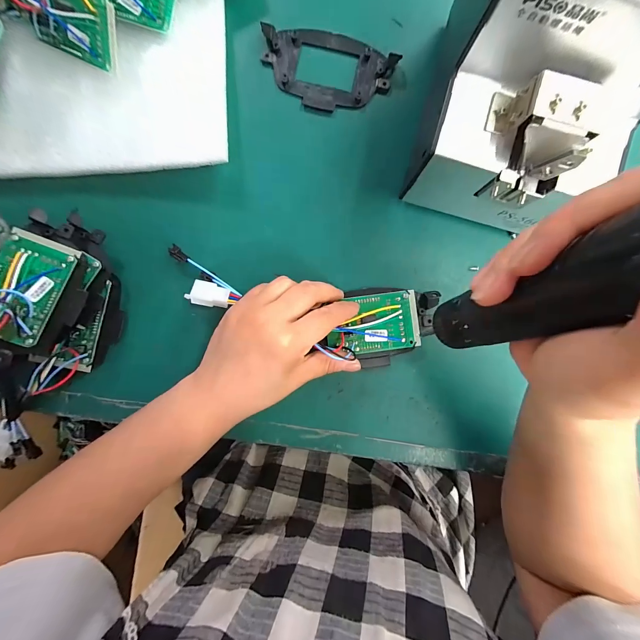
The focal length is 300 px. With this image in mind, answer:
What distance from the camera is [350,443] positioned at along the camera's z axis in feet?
0.905

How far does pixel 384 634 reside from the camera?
19.5 cm

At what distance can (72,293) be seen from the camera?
0.788 feet

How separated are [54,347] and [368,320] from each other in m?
0.259

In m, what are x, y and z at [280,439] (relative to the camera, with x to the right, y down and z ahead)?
(-0.036, 0.107, 0.270)

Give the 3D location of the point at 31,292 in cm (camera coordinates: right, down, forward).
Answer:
(-21.8, -2.0, 22.8)

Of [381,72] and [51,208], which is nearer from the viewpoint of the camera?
[51,208]

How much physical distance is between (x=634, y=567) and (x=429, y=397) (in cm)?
15.5

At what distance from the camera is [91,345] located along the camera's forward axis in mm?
260

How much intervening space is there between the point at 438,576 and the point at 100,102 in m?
0.495

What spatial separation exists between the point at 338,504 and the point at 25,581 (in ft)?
0.841

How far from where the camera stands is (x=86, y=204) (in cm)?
25.0

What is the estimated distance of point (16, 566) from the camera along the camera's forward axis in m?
0.194

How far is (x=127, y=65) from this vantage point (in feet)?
0.846

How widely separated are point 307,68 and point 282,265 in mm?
179

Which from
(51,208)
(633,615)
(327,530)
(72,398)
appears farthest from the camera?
(327,530)

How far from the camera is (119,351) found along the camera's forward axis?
0.272 m

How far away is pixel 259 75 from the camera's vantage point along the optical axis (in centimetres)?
27.2

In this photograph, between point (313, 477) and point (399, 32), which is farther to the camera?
point (313, 477)

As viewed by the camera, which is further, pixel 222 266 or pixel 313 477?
pixel 313 477

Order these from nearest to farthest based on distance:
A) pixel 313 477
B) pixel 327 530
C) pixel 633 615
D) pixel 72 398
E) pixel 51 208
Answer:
1. pixel 633 615
2. pixel 51 208
3. pixel 72 398
4. pixel 327 530
5. pixel 313 477

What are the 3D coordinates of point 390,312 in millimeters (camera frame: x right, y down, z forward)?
(62, -7, 266)

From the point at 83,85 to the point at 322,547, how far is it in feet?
1.495
